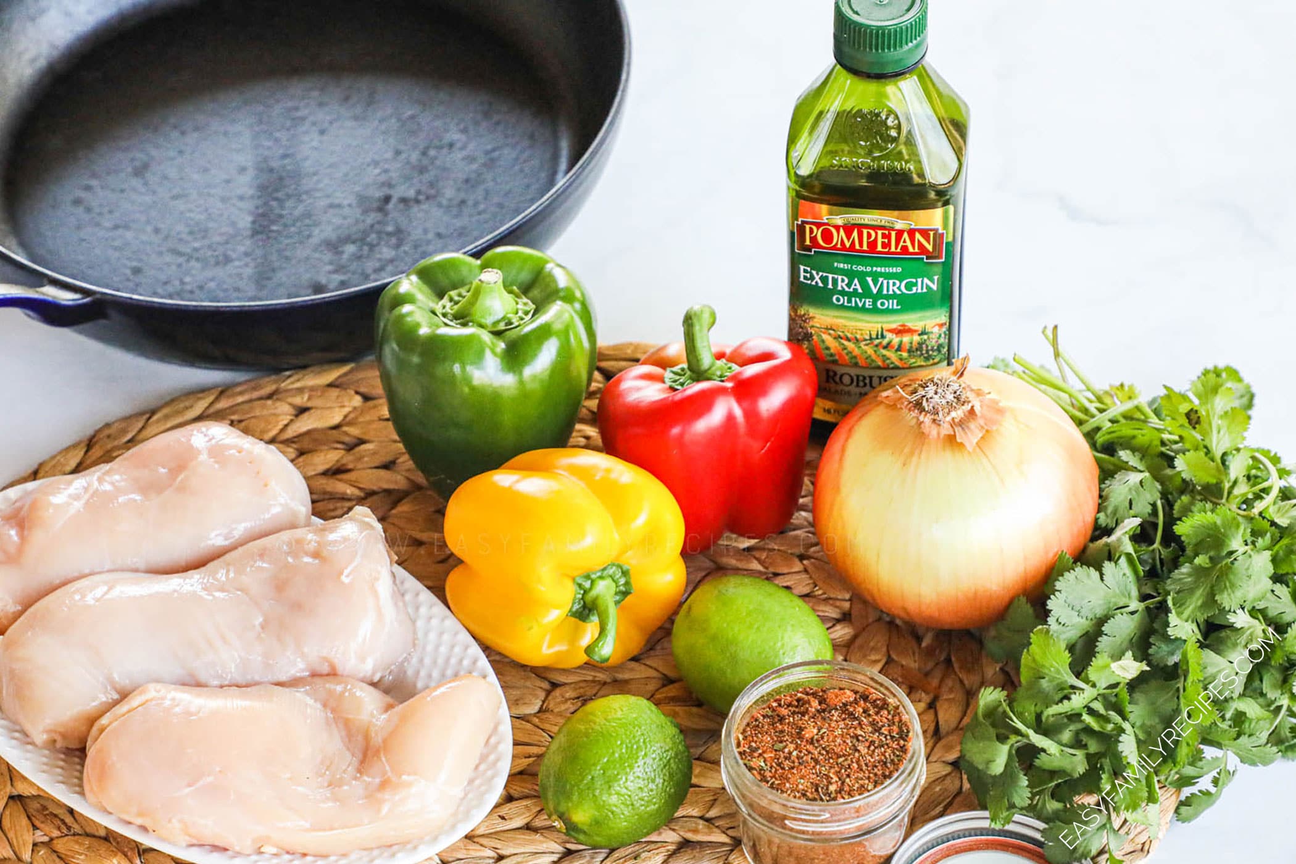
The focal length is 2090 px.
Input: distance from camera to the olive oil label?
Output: 82.9 cm
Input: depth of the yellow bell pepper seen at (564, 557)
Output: 78.8 cm
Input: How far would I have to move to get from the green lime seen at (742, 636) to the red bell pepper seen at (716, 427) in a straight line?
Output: 9.8 cm
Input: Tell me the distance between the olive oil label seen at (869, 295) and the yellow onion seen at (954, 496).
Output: 10.2 cm
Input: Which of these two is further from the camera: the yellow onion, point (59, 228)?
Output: Point (59, 228)
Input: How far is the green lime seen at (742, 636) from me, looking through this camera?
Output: 77.2 cm
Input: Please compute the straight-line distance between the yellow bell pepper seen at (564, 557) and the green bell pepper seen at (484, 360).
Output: 9.2 cm
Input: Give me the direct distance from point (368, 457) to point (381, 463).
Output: 0.7 cm
